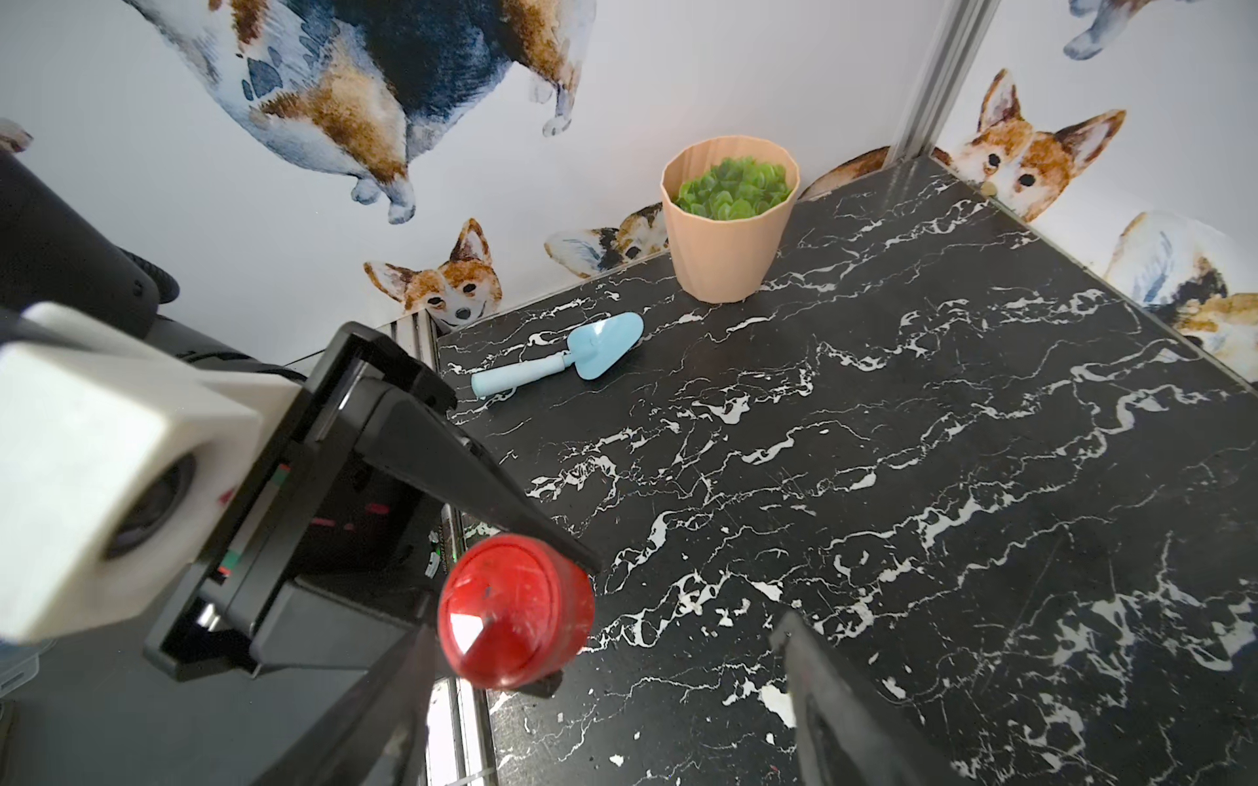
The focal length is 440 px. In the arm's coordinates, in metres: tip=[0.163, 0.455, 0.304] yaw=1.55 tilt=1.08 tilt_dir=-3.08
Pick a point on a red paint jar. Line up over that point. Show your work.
Red paint jar: at (517, 596)
Where the gripper would land: (664, 704)
Gap right in the picture ≈ -0.022 m
Gap up in the picture ≈ 0.011 m
Picture right, in the arm's axes = (cos(yaw), sin(yaw)) = (cos(1.55), sin(1.55)) = (0.021, 1.000)
Picture up, in the arm's axes = (-sin(yaw), cos(yaw)) = (-1.000, 0.021)
Move = gap right * picture right + gap up * picture up = -0.022 * (0.021, 1.000) + 0.011 * (-1.000, 0.021) = (-0.011, -0.022) m
Goal = tip + move = (0.163, 0.455) + (-0.011, -0.022) = (0.152, 0.433) m
Length of the move = sqrt((-0.011)^2 + (-0.022)^2) = 0.025 m
Already lined up (within 0.02 m)? 0.025 >= 0.02, so no
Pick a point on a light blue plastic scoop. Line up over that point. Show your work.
Light blue plastic scoop: at (600, 342)
Where the gripper would land: (664, 704)
Gap right in the picture ≈ -0.054 m
Gap up in the picture ≈ 0.317 m
Picture right, in the arm's axes = (cos(yaw), sin(yaw)) = (cos(1.55), sin(1.55)) = (0.021, 1.000)
Picture up, in the arm's axes = (-sin(yaw), cos(yaw)) = (-1.000, 0.021)
Move = gap right * picture right + gap up * picture up = -0.054 * (0.021, 1.000) + 0.317 * (-1.000, 0.021) = (-0.318, -0.047) m
Goal = tip + move = (0.163, 0.455) + (-0.318, -0.047) = (-0.155, 0.408) m
Length of the move = sqrt((-0.318)^2 + (-0.047)^2) = 0.321 m
Already lined up (within 0.02 m)? 0.321 >= 0.02, so no
